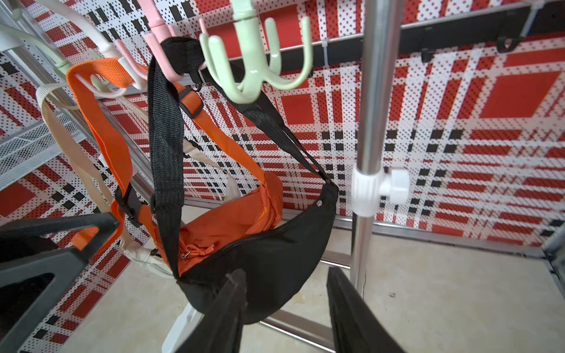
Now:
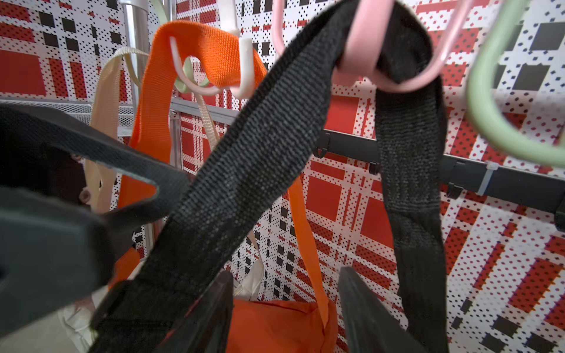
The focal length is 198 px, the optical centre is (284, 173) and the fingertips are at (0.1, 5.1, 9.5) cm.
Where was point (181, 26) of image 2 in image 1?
[79, 66]
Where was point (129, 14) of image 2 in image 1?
[12, 54]
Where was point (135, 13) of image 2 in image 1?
[16, 51]
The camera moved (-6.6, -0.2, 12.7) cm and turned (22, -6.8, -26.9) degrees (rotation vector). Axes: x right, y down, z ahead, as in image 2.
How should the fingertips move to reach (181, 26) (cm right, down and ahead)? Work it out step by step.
In image 1: (79, 66)
Lens distortion: small
Corrected for the turn = (79, 66) rotated by (-22, 6.8, 26.9) degrees = (186, 99)
Disparity in y = 99 − 26 = 73 px
Pixels from centre = 99 − 173 = -74 px
Depth = (focal length × move down − pixels from centre × move ahead) / disparity = (198 × (-0.2) − (-74) × 12.7) / 73 = (-39.6 − (-939.8)) / 73 = 900.2 / 73 = 12.3 cm
Right of the camera ≈ -6.4 cm
Down from the camera ≈ -8.6 cm
Offset = (right, down, depth) − fingertips = (-6.4, -8.6, 12.3) − (0.1, 5.1, 9.5) = (-6.5, -13.7, 2.8) cm
Is that point where the fingertips would close? no
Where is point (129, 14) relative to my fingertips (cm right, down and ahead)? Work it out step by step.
In image 1: (12, 54)
Lens distortion: small, but non-square pixels can throw off triangulation
Depth ≈ 19.3 cm
Right of the camera ≈ -15.2 cm
Down from the camera ≈ -14.5 cm
Offset = (right, down, depth) − fingertips = (-15.2, -14.5, 19.3) − (0.1, 5.1, 9.5) = (-15.3, -19.6, 9.8) cm
Is that point where the fingertips would close? no
